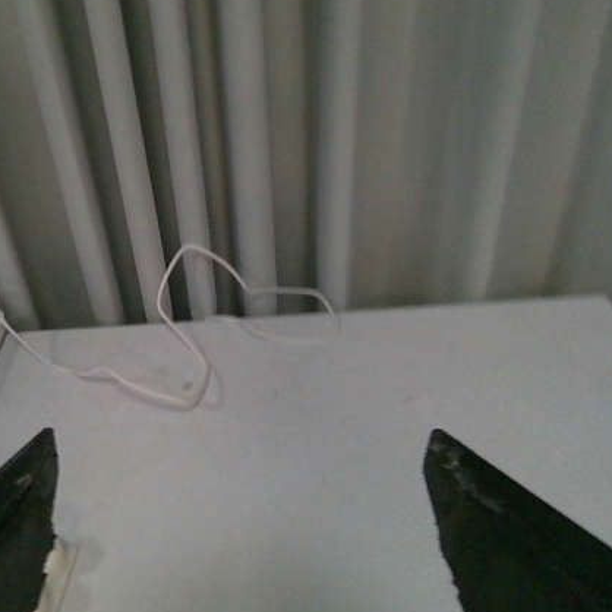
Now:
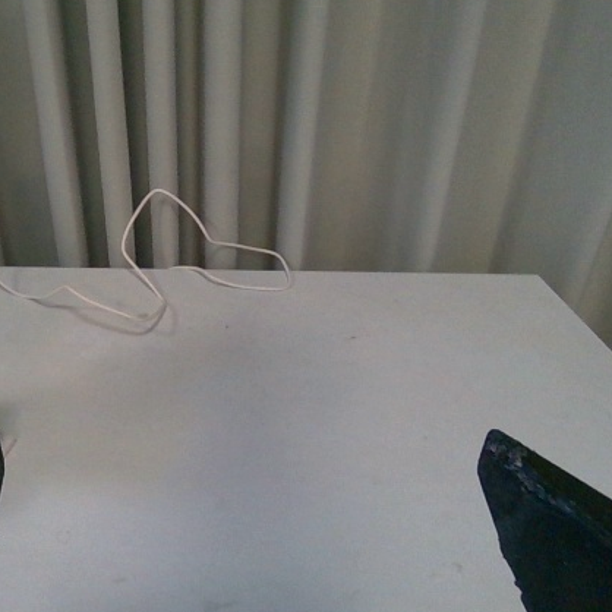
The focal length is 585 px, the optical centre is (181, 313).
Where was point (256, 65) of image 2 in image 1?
[283, 106]
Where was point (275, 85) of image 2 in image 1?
[305, 124]
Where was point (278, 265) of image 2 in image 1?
[322, 307]
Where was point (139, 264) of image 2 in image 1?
[176, 317]
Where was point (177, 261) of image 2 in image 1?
[215, 309]
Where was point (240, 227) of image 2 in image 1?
[278, 267]
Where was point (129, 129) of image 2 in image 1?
[154, 183]
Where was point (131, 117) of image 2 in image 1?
[154, 171]
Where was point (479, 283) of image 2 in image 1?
[539, 312]
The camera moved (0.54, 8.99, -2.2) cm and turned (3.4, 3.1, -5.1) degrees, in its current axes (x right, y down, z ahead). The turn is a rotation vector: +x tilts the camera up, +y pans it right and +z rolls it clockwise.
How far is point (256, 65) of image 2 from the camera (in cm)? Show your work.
In image 1: (283, 106)
Lens distortion: small
With the camera's turn undone = (283, 106) rotated by (-3.4, -3.1, 5.1) degrees = (265, 154)
Parallax in y = 154 - 65 = 89 px
Pixels from centre = 154 - 313 = -159 px
Depth = (focal length * move down - pixels from centre * move ahead) / parallax = (585 * 8.99 - (-159) * (-2.2)) / 89 = (5259.15 - 349.8) / 89 = 4909.35 / 89 = 55.2 cm
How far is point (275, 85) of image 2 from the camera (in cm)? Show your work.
In image 1: (305, 124)
Lens distortion: small
With the camera's turn undone = (305, 124) rotated by (-3.4, -3.1, 5.1) degrees = (285, 173)
Parallax in y = 173 - 85 = 88 px
Pixels from centre = 173 - 313 = -140 px
Depth = (focal length * move down - pixels from centre * move ahead) / parallax = (585 * 8.99 - (-140) * (-2.2)) / 88 = (5259.15 - 308) / 88 = 4951.15 / 88 = 56.3 cm
